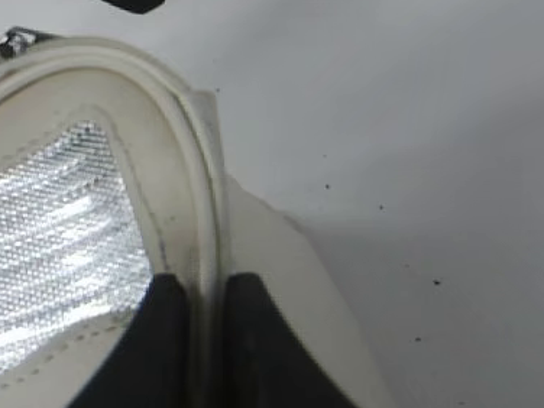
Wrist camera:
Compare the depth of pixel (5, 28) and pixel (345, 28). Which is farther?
pixel (5, 28)
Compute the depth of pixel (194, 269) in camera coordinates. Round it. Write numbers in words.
twelve centimetres
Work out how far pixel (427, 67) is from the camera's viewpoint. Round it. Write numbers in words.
twenty-two centimetres
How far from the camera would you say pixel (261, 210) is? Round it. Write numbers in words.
twenty-two centimetres
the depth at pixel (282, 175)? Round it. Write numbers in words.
twenty-two centimetres
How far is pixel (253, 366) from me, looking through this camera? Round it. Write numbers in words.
nine centimetres
